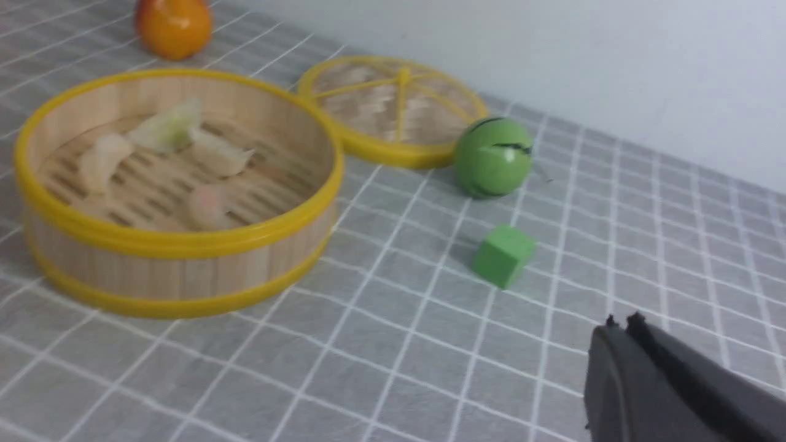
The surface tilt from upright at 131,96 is 4°.
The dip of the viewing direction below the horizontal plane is 36°.
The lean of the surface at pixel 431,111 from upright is 78°.
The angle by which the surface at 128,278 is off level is 89°.
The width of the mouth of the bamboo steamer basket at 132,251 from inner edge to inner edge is 21 cm.
